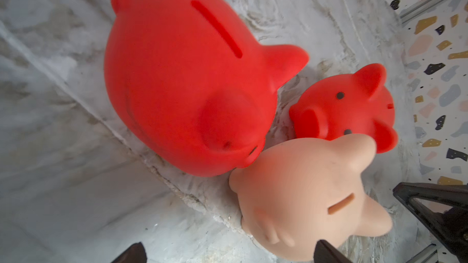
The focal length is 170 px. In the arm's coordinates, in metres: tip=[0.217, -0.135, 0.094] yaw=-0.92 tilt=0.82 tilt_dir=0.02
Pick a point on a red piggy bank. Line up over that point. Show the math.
Red piggy bank: at (347, 104)
Going straight down, the gripper lands at: (184, 221)
Gap right in the image ≈ 0.144 m
Gap up in the image ≈ 0.109 m
Image right, in the arm's axes = (cos(yaw), sin(yaw)) = (cos(-0.92), sin(-0.92)) = (0.606, -0.796)
Image up, in the arm's axes = (-sin(yaw), cos(yaw)) = (0.796, 0.606)
Move = gap right × image right + gap up × image up = 0.144 × (0.606, -0.796) + 0.109 × (0.796, 0.606) = (0.174, -0.049) m
New position = tip + move = (0.217, -0.135) + (0.174, -0.049) = (0.391, -0.184) m
Length of the move = √(0.174² + (-0.049)²) = 0.181 m
Lined up already (within 0.02 m)? 0.181 ≥ 0.02, so no
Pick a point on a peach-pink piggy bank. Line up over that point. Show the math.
Peach-pink piggy bank: at (304, 201)
Going straight down, the gripper lands at: (184, 221)
Gap right in the image ≈ 0.056 m
Gap up in the image ≈ 0.022 m
Image right, in the arm's axes = (cos(yaw), sin(yaw)) = (cos(-0.92), sin(-0.92)) = (0.606, -0.796)
Image up, in the arm's axes = (-sin(yaw), cos(yaw)) = (0.796, 0.606)
Move = gap right × image right + gap up × image up = 0.056 × (0.606, -0.796) + 0.022 × (0.796, 0.606) = (0.051, -0.031) m
New position = tip + move = (0.217, -0.135) + (0.051, -0.031) = (0.268, -0.166) m
Length of the move = √(0.051² + (-0.031)²) = 0.060 m
Lined up already (within 0.02 m)? 0.060 ≥ 0.02, so no
